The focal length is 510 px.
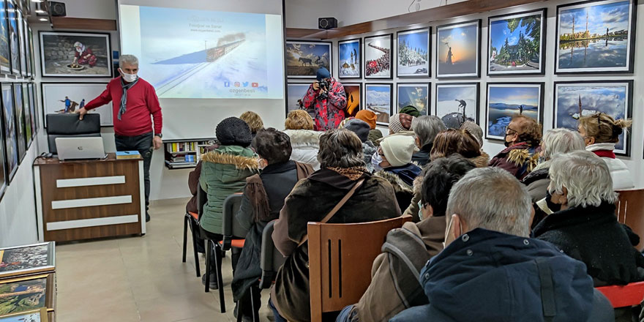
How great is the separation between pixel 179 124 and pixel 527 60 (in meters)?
4.58

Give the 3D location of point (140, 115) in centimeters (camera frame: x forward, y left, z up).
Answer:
(632, 225, 57)

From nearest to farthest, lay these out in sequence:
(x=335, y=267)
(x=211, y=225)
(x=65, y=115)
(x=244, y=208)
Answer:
(x=335, y=267) → (x=244, y=208) → (x=211, y=225) → (x=65, y=115)

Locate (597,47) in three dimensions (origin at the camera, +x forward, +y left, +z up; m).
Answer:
(4.50, -2.43, 1.00)

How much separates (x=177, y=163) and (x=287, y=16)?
9.82 feet

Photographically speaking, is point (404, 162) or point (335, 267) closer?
point (335, 267)

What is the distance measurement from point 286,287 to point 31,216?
11.0 feet

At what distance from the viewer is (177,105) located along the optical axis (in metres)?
7.16

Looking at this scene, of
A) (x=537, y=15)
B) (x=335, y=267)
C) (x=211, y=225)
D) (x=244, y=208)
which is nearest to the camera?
(x=335, y=267)

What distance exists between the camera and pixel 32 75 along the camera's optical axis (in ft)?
19.5

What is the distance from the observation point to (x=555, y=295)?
4.26ft

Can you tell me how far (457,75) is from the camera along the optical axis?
614 cm

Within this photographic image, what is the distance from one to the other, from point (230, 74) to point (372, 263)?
5.65 meters

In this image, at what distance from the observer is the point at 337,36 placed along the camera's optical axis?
8109 mm

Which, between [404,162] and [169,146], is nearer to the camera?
[404,162]

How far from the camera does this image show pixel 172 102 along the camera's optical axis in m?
7.12

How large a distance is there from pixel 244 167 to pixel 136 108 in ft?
10.4

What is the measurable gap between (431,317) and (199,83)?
639 cm

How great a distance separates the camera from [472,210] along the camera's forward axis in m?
1.43

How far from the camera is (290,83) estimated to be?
845cm

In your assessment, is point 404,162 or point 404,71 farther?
point 404,71

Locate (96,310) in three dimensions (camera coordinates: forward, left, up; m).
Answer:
(3.69, 1.62, -1.08)

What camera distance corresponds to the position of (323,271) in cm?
216
